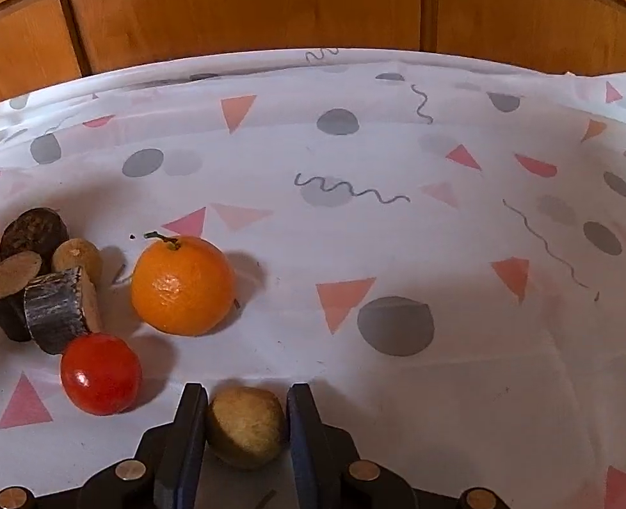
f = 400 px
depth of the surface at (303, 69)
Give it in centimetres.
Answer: Maybe 35.1 cm.
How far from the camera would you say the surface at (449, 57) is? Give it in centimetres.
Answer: Depth: 37.2 cm.
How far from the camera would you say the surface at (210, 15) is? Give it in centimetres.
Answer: 34.8 cm.
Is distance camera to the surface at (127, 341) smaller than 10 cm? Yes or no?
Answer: no
